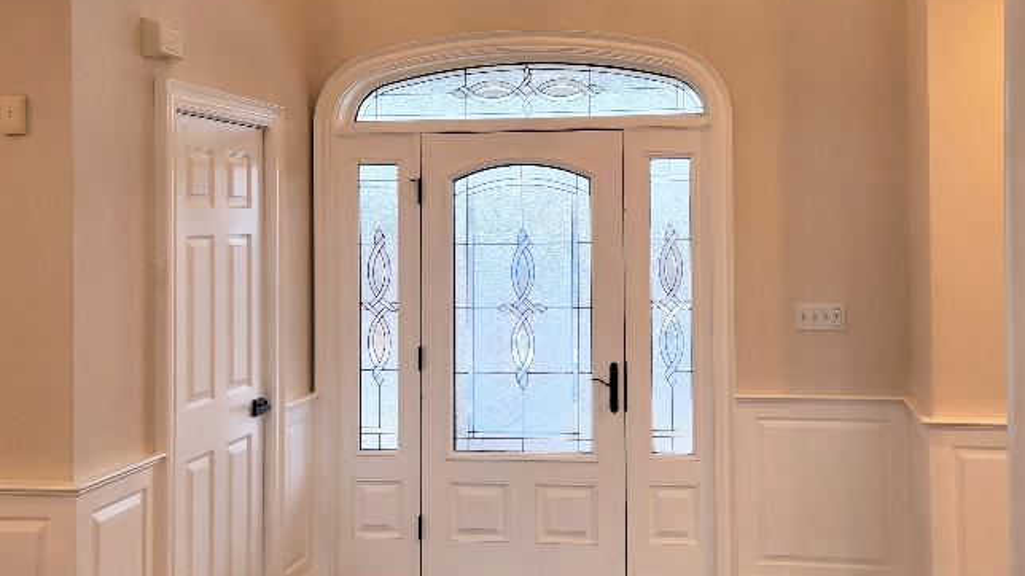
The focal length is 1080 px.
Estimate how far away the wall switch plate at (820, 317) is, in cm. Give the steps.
Opposite edges: (794, 317), (845, 317)
True size ≈ 21.4 cm
Size in pixels = 845 - 794 = 51 px
Distance from the camera = focal length × true size / size in pixels = 1080 × 21.4 / 51 = 453.2 cm
